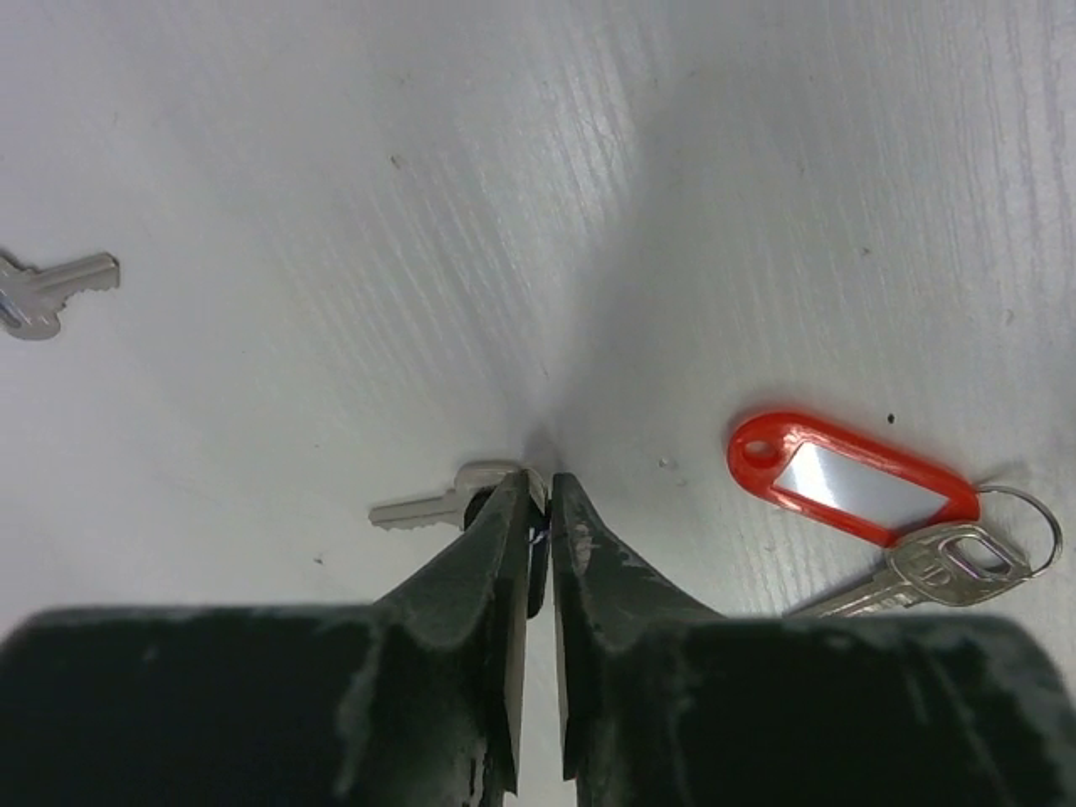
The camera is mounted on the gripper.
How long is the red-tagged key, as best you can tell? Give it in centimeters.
about 4.4cm
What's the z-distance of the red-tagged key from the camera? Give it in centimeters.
about 12.7cm
